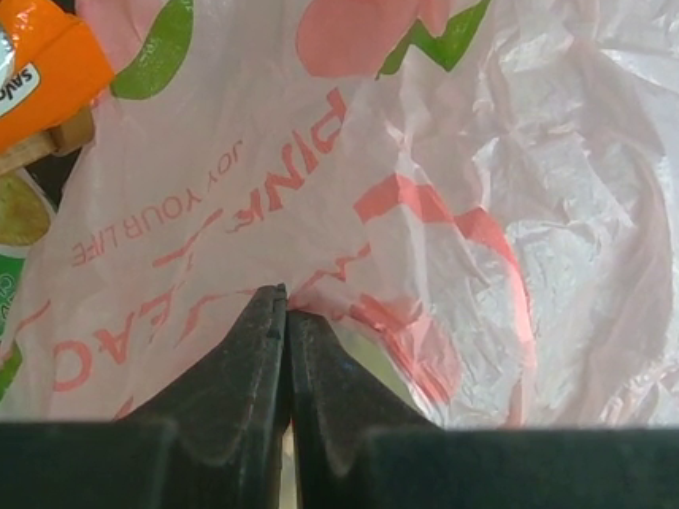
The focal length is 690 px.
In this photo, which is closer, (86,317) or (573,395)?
(573,395)

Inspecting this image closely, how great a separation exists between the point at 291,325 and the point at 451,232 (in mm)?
47

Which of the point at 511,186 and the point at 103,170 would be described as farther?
the point at 103,170

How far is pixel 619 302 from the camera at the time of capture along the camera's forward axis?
17.1 cm

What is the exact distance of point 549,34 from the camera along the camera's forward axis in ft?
0.596

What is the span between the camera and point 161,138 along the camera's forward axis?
201 mm

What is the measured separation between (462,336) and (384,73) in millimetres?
70

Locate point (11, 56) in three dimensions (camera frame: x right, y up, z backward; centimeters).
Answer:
(-8.3, 5.0, -16.6)

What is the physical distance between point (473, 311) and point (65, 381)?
11.5cm

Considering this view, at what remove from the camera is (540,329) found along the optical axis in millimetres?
159

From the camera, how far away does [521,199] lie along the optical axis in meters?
0.163

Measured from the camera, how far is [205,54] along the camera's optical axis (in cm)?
20.5

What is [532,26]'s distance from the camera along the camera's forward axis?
7.12 inches

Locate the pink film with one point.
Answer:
[524,122]

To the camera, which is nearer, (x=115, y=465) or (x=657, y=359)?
(x=115, y=465)

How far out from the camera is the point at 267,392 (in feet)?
0.303

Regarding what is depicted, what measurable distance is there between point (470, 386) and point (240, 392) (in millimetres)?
69

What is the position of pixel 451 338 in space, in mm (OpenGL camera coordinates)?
(23, -17, -144)
